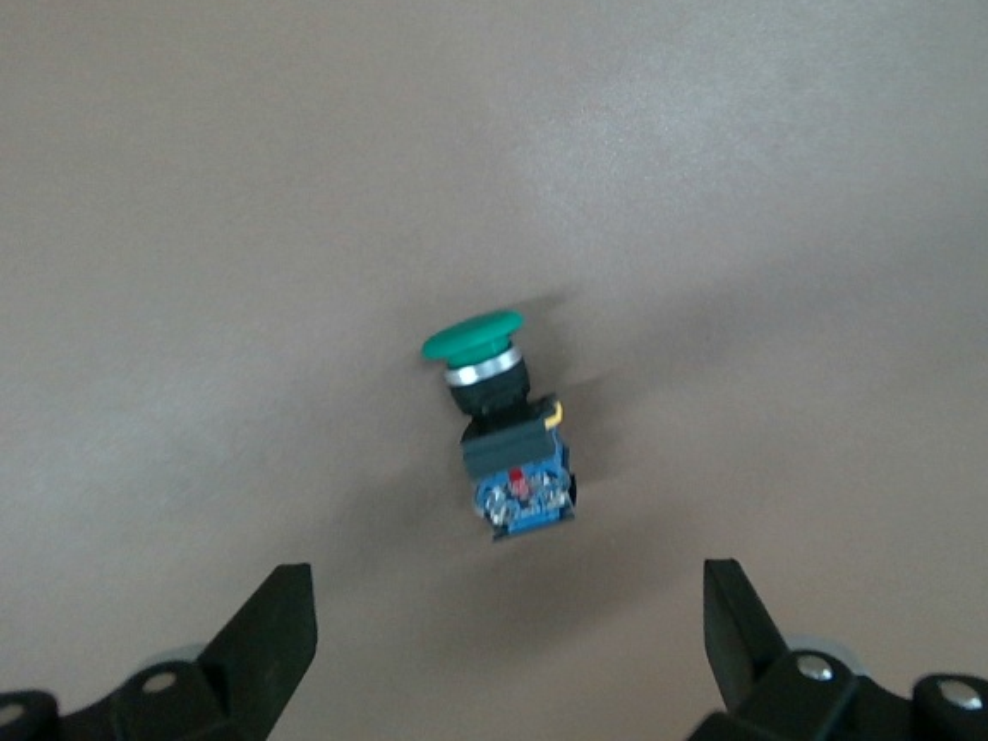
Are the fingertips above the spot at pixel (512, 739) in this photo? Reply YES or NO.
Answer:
YES
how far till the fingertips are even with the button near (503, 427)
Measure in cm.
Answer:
8
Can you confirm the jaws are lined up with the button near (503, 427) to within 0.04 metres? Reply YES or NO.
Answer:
YES
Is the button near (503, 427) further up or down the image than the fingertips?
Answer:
up
